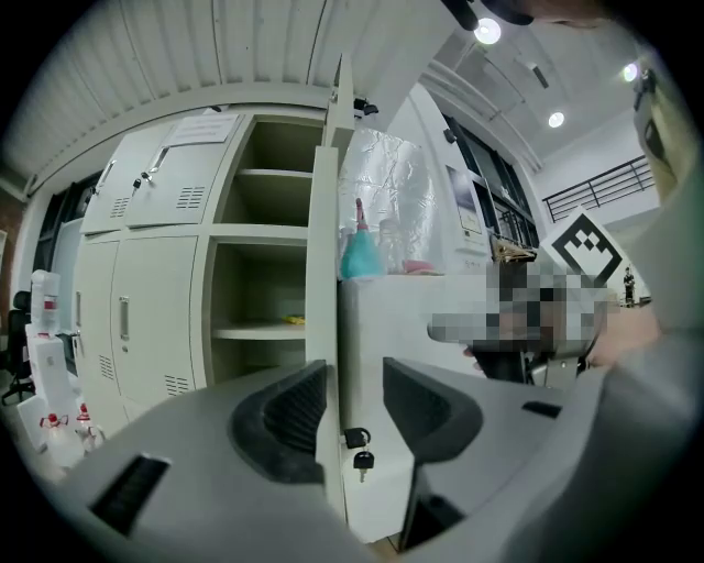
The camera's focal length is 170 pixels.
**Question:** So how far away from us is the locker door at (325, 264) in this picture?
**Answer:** Looking through the camera, the locker door at (325, 264) is about 0.113 meters away.

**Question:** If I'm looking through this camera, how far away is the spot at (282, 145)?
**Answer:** The estimated depth of the spot at (282, 145) from the camera is 0.492 meters.

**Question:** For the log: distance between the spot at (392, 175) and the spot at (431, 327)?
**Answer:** Going straight from the spot at (392, 175) to the spot at (431, 327) covers 0.618 meters.

